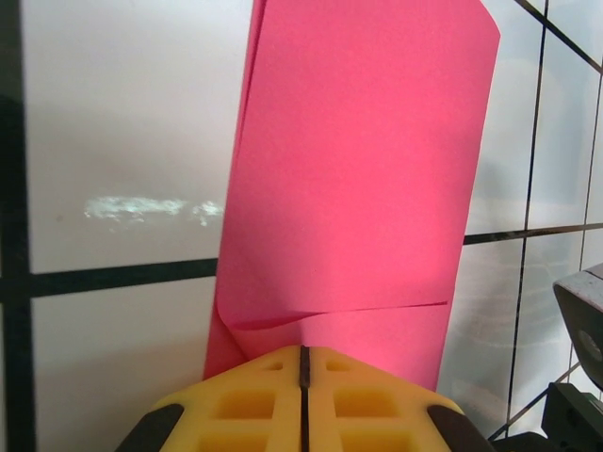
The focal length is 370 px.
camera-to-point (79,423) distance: 6.6 cm.
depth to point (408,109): 11.5 cm.
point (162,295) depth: 7.3 cm.
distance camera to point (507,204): 16.7 cm.
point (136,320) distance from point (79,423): 2.0 cm.
